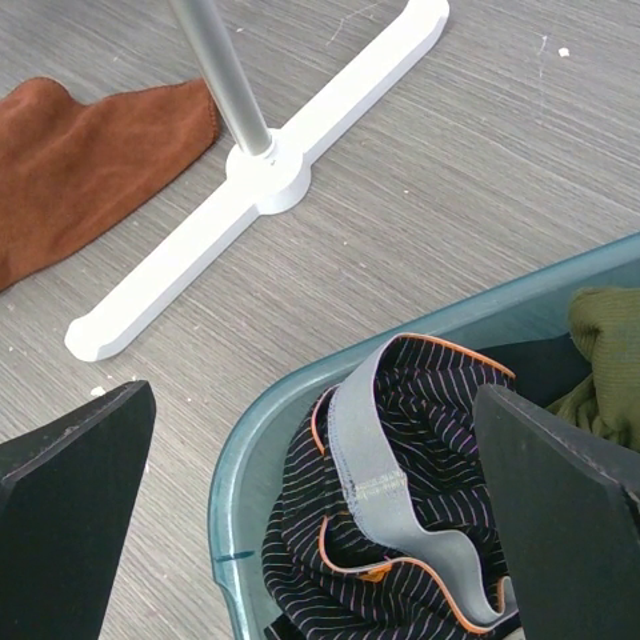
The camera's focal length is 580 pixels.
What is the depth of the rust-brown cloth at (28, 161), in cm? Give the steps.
Physical span ≈ 12.9 cm
Endpoints: (2, 100), (70, 255)
Span in pixels = √((70 − 2)² + (255 − 100)²) = 169 px
Depth = focal length × physical span ÷ span in pixels = 580 × 12.9 ÷ 169 = 44.3 cm
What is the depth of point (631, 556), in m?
0.076
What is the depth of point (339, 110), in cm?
42.2
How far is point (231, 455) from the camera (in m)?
0.287
